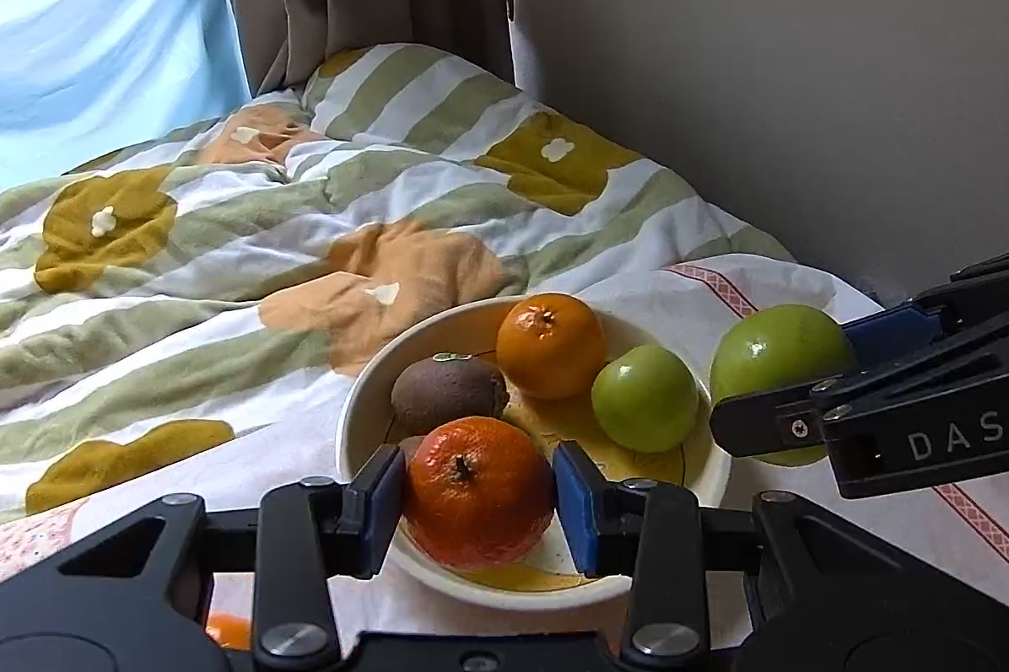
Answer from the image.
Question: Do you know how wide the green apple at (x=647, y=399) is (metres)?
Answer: 0.052 metres

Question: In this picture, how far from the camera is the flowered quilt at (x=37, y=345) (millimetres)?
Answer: 636 millimetres

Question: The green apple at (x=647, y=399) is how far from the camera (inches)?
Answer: 11.6 inches

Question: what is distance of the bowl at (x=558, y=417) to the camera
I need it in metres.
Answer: 0.340 metres

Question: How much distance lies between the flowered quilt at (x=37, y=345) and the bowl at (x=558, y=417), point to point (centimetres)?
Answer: 65.9 centimetres

